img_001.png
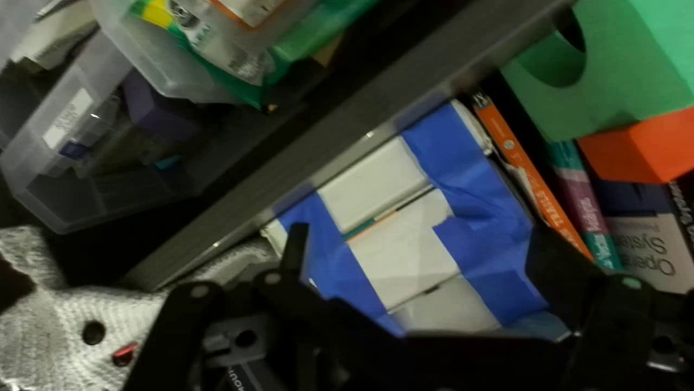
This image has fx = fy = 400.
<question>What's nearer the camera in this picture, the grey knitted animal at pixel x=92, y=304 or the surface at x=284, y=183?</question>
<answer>The surface at x=284, y=183</answer>
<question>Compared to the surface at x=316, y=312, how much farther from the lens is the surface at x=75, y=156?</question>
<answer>37.8 cm</answer>
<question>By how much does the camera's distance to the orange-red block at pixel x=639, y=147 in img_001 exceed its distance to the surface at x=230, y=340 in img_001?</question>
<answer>11.3 cm</answer>
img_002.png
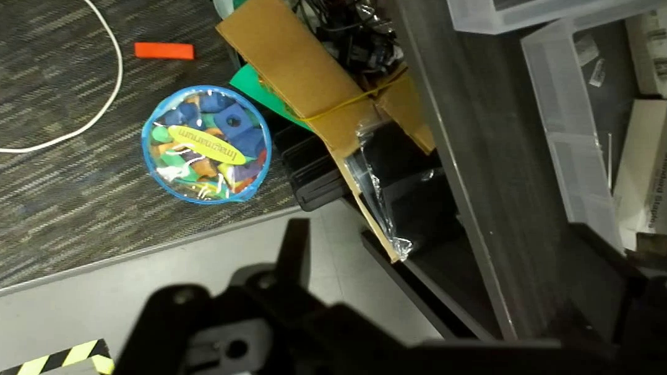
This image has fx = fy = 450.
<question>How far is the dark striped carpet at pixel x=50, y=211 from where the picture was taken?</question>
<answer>145.6 cm</answer>
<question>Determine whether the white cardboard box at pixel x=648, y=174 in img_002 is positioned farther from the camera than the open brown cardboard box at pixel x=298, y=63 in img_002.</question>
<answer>Nope</answer>
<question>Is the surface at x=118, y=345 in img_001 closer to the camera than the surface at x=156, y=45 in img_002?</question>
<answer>Yep</answer>
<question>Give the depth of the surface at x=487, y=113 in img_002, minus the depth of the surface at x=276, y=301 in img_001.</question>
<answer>25.9 cm</answer>
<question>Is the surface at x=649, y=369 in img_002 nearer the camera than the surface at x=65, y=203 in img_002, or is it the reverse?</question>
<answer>The surface at x=649, y=369 in img_002</answer>
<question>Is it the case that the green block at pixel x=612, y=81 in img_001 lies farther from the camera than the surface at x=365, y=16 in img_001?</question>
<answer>Nope</answer>
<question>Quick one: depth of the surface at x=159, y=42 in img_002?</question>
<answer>136.9 cm</answer>
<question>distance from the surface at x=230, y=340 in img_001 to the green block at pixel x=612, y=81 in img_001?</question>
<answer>23.6 cm</answer>
